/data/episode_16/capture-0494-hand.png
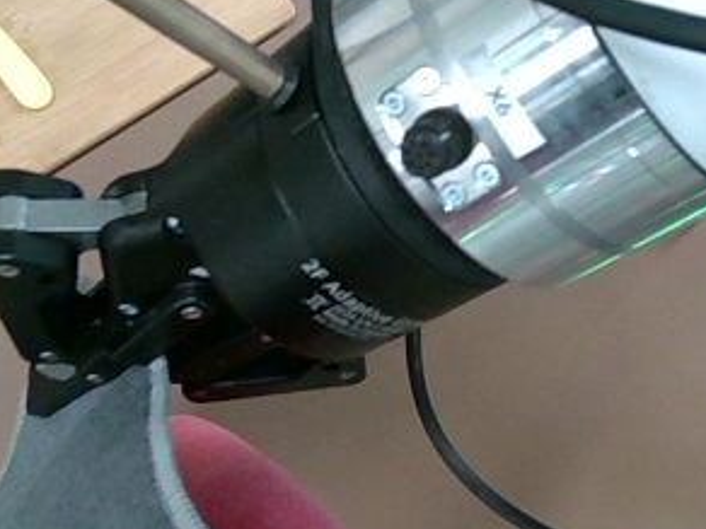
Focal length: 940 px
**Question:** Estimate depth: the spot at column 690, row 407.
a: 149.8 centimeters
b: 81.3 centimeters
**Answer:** b: 81.3 centimeters

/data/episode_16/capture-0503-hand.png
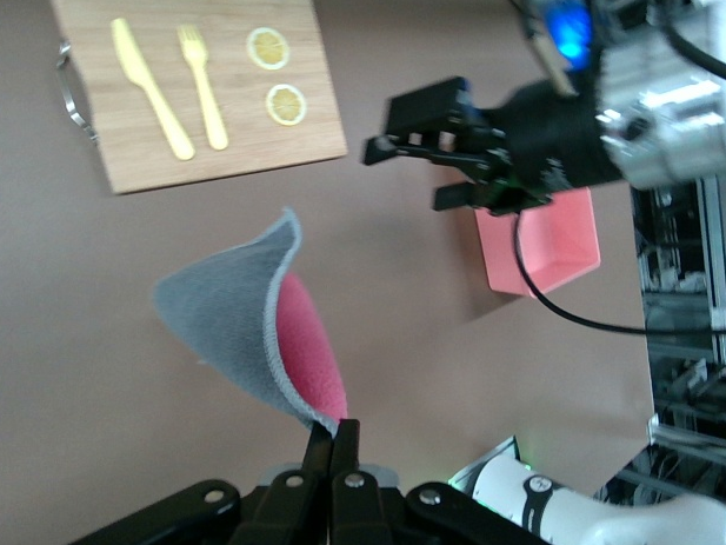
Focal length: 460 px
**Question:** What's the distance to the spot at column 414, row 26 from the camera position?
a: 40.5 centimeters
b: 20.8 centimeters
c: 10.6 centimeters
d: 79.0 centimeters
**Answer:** d: 79.0 centimeters

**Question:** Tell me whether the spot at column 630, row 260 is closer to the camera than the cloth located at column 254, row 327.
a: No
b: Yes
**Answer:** a: No

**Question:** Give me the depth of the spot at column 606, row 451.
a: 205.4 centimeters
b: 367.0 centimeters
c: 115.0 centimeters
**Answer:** c: 115.0 centimeters

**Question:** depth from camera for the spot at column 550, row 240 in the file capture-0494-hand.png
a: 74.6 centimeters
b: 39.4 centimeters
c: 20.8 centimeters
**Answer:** c: 20.8 centimeters

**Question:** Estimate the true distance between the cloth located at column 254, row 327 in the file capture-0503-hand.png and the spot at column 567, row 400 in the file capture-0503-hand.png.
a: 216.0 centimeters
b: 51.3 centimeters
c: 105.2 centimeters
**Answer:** c: 105.2 centimeters

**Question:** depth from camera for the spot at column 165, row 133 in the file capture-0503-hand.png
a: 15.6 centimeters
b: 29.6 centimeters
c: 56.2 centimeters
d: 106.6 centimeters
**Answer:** c: 56.2 centimeters

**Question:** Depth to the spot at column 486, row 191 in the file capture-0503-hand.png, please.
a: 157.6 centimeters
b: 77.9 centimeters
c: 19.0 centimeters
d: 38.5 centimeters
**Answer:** d: 38.5 centimeters

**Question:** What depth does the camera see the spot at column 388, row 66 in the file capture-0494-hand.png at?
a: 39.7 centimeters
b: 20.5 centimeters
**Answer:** b: 20.5 centimeters

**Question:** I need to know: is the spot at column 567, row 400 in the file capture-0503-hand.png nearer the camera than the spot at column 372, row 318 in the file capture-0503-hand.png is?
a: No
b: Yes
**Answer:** a: No

